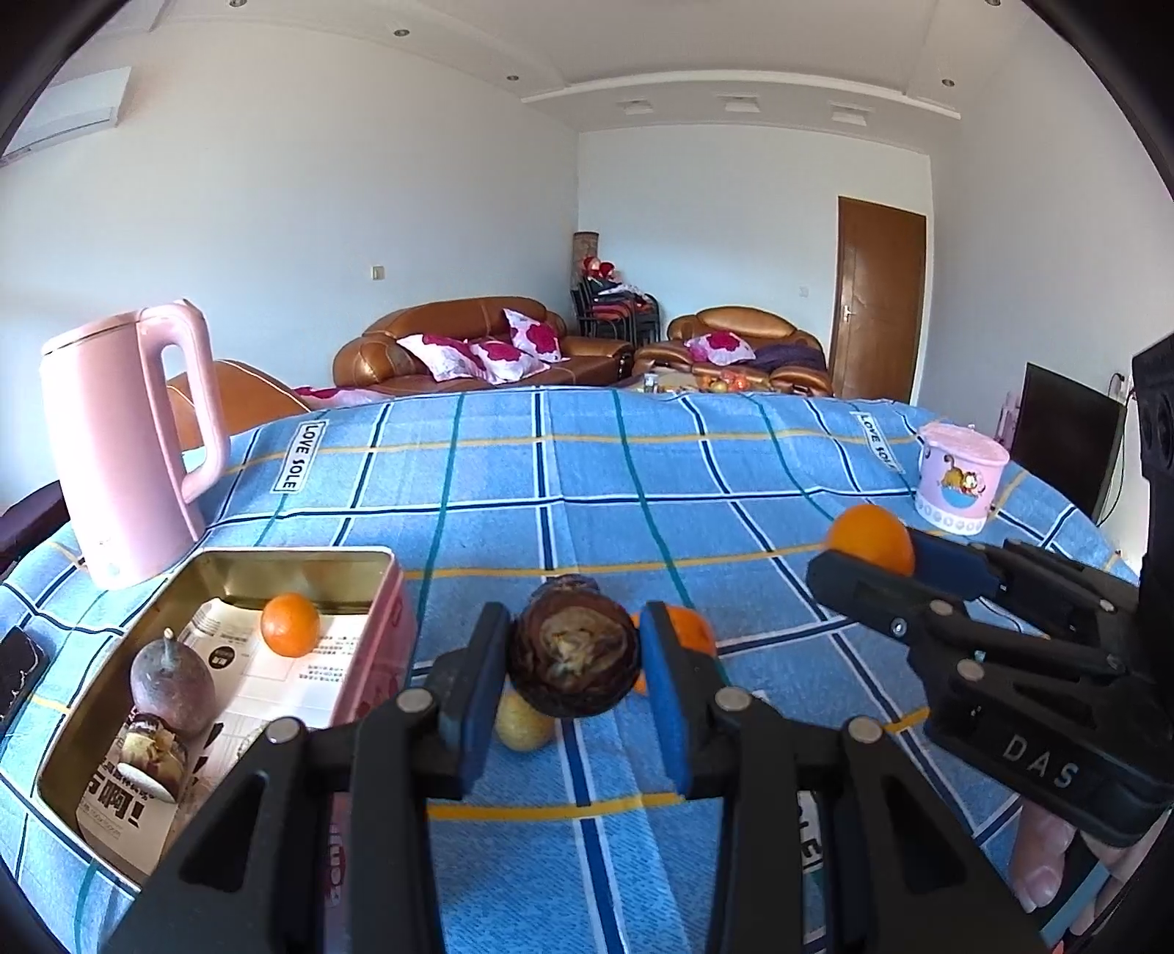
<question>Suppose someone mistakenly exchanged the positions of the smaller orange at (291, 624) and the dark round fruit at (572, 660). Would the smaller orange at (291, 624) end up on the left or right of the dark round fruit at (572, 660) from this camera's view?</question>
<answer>right</answer>
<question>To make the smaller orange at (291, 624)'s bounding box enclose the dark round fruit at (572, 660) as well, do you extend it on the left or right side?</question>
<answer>right</answer>
